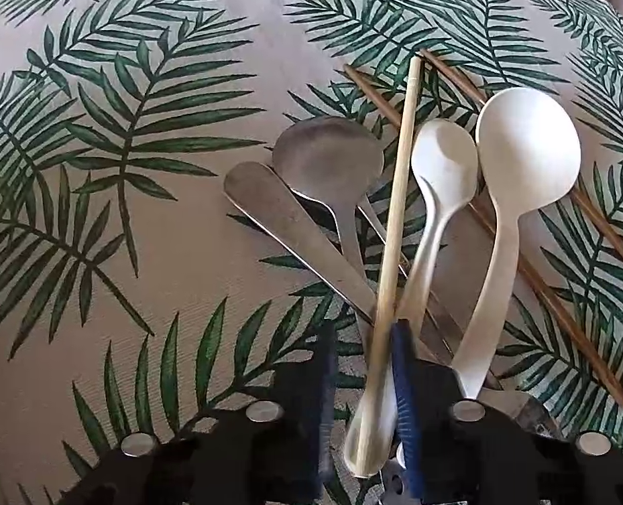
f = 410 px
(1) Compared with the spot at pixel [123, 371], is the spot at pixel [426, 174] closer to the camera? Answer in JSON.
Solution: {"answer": false}
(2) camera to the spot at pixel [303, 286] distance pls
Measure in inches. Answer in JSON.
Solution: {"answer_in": 5.7}
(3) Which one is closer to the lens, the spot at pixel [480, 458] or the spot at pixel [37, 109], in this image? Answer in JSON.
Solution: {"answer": "spot at pixel [480, 458]"}
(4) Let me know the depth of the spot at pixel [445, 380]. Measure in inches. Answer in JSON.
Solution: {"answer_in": 3.5}
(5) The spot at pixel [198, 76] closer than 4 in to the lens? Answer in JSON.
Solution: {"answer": false}
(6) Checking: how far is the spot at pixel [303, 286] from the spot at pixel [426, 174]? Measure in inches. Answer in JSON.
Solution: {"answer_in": 2.4}
